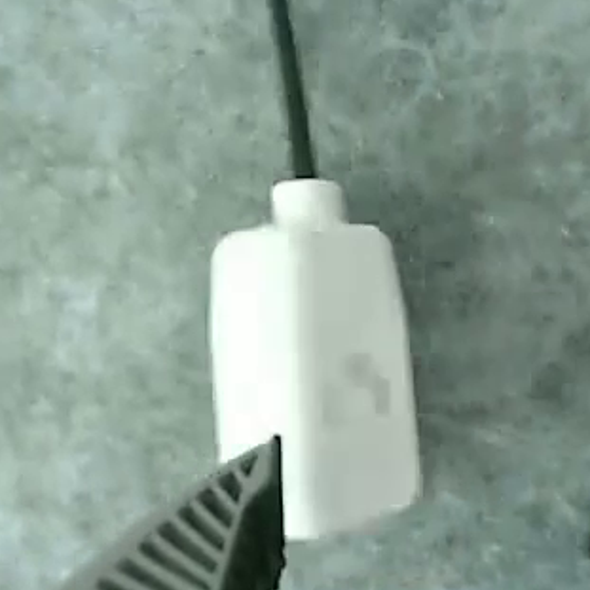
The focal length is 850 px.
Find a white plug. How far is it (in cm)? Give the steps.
Position in the image: (310, 332)
Edges: (294, 180), (326, 533)
Span in the image = √((326 - 294)² + (533 - 180)²) = 354 px
Actual span ≈ 5.8 cm
Distance = focal length × actual span / span in the image = 850 × 5.8 / 354 = 13.9 cm
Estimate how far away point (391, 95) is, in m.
0.15
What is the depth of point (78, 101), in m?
0.16
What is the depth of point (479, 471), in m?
0.15
